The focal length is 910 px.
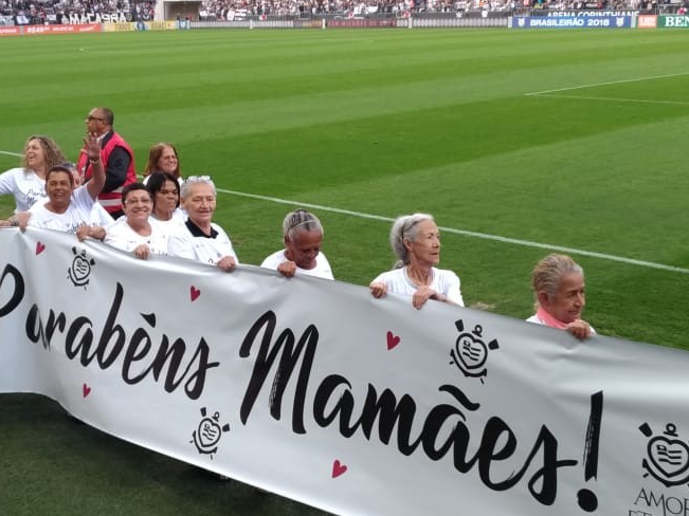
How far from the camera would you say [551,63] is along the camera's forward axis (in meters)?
30.4

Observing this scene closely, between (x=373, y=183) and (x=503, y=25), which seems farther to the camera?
(x=503, y=25)

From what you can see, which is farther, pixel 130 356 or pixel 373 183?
pixel 373 183

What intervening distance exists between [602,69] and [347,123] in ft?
40.7

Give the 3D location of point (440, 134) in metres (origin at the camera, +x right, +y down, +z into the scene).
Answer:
(1.81, -2.33, 17.43)

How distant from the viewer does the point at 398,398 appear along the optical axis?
4.55 meters

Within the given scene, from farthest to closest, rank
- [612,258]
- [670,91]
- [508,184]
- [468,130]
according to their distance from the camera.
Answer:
[670,91] > [468,130] > [508,184] > [612,258]

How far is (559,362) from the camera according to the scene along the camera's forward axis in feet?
13.2

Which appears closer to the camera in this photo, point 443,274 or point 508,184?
point 443,274

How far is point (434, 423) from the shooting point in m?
4.42

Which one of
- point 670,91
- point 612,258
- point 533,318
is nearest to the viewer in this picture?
point 533,318

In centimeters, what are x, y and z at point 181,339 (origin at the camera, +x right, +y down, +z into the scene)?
(-96, 48, 533)

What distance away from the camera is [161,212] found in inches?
254

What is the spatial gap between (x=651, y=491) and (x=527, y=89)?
2094cm

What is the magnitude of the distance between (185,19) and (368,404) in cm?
7897

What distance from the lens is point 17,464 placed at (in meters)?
5.64

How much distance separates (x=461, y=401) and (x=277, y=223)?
7334 millimetres

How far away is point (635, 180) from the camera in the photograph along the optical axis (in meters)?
13.4

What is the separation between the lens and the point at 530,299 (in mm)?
8462

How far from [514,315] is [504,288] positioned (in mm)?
832

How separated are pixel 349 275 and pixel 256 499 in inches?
163

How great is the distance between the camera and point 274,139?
17.4m

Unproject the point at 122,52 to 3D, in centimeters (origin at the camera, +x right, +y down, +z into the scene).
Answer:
(-1030, -954, 4186)
